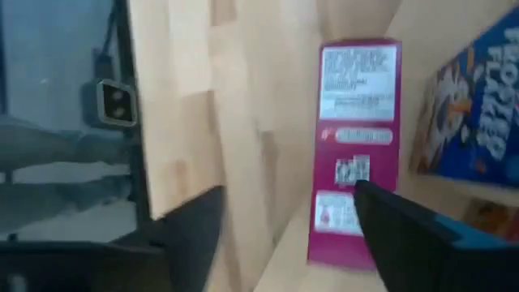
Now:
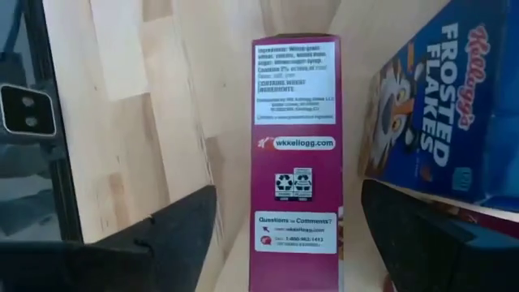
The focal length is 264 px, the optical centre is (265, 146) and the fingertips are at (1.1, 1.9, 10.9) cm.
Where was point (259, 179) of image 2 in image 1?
[321, 165]
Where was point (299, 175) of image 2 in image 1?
[358, 163]
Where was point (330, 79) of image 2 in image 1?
[390, 79]
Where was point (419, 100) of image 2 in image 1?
[477, 100]
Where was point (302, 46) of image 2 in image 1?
[365, 50]
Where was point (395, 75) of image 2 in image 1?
[453, 77]
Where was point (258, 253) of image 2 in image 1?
[316, 234]
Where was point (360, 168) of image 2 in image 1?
[413, 165]
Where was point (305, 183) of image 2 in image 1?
[361, 171]
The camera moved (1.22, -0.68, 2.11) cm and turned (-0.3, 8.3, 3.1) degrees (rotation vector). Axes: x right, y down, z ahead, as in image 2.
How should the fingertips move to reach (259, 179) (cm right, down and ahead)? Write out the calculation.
Match in image 1: (321, 165)
Lens distortion: small
Corrected for the turn = (321, 165) rotated by (0.3, -8.3, -3.1) degrees = (283, 161)
Parallax in x = 283 − 259 = 24 px
Pixels from centre = 283 − 265 = 18 px
Depth = (focal length × move right − pixels from centre × move ahead) / parallax = (264 × 1.22 − 18 × 2.11) / 24 = (322.08 − 37.98) / 24 = 284.1 / 24 = 11.8 cm
Right of the camera = (x − centre x) × depth / focal length = (259 − 265) × 11.8 / 264 = -0.3 cm
Down from the camera = (y − centre y) × depth / focal length = (179 − 146) × 11.8 / 264 = 1.5 cm
Offset = (right, down, depth) − fingertips = (-0.3, 1.5, 11.8) − (1.1, 1.9, 10.9) = (-1.4, -0.4, 0.9) cm
Would closing now pinch that exact spot? maybe
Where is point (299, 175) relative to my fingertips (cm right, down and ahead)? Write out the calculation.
Match in image 1: (358, 163)
Lens distortion: small
Corrected for the turn = (358, 163) rotated by (0.3, -8.3, -3.1) degrees = (318, 157)
Parallax in x = 318 − 299 = 19 px
Pixels from centre = 318 − 265 = 53 px
Depth = (focal length × move right − pixels from centre × move ahead) / parallax = (264 × 1.22 − 53 × 2.11) / 19 = (322.08 − 111.83) / 19 = 210.25 / 19 = 11.1 cm
Right of the camera = (x − centre x) × depth / focal length = (299 − 265) × 11.1 / 264 = 1.4 cm
Down from the camera = (y − centre y) × depth / focal length = (175 − 146) × 11.1 / 264 = 1.2 cm
Offset = (right, down, depth) − fingertips = (1.4, 1.2, 11.1) − (1.1, 1.9, 10.9) = (0.3, -0.7, 0.2) cm
Would closing now pinch that exact spot? yes
